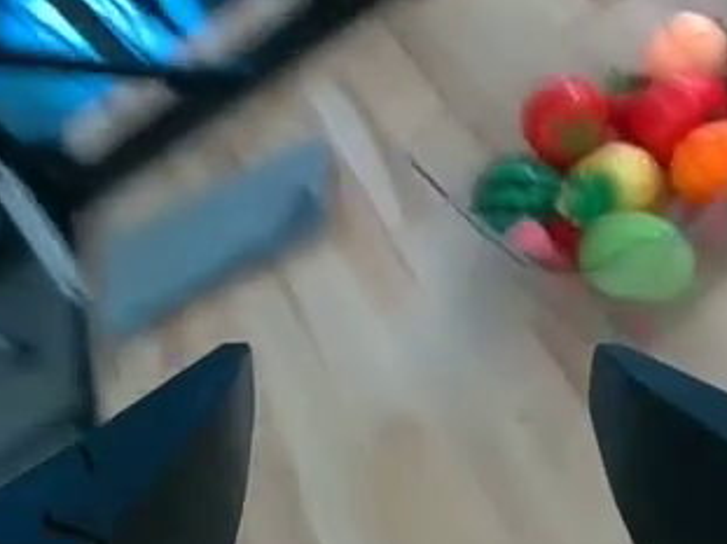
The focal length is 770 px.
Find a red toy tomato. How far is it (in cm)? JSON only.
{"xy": [564, 120], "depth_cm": 47.9}
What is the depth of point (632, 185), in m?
0.450
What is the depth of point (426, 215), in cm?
57.2
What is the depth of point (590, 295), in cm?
47.0
